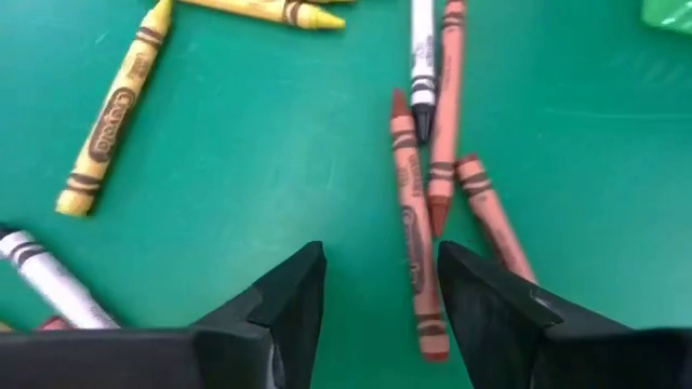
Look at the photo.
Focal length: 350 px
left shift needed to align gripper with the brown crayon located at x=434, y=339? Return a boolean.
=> false
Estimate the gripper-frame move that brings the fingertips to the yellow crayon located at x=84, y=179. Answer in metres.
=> Go 0.100 metres to the left, 0.021 metres up and 0.016 metres forward.
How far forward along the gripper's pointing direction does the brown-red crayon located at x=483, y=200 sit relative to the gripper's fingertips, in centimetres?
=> About 1.1 centimetres along the axis.
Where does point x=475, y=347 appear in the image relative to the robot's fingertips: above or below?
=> Point x=475, y=347 appears below the robot's fingertips in the image.
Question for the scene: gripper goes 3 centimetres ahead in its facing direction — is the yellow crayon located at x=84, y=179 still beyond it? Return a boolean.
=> false
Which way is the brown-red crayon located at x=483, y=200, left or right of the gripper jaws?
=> My answer: right.
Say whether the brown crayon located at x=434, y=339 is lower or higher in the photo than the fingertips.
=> The brown crayon located at x=434, y=339 is lower in the photo.
